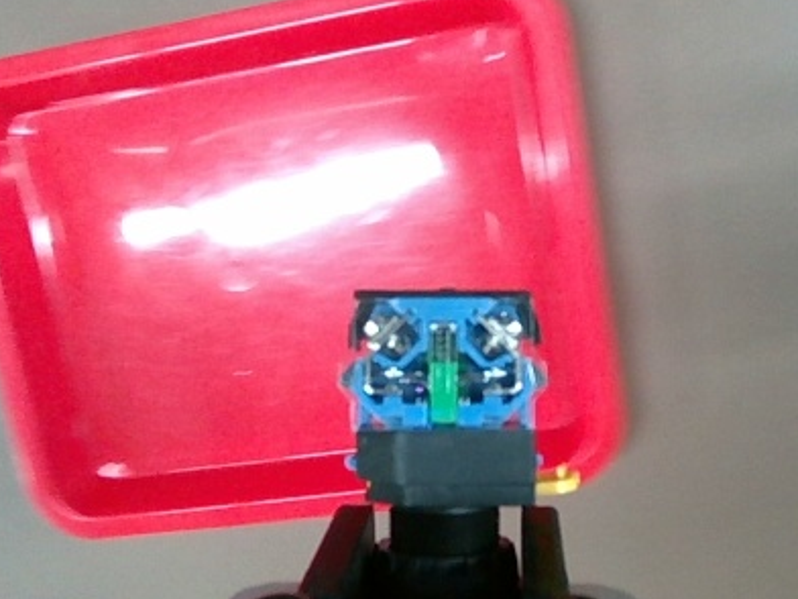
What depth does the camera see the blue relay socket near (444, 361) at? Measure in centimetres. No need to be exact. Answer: Estimated at 13 centimetres.
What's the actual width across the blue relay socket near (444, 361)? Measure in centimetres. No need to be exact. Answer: It's about 3 centimetres across.
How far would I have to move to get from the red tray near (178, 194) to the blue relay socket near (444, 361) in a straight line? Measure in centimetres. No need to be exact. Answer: 35 centimetres or so.
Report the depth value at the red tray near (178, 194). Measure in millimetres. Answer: It's 432 millimetres away.
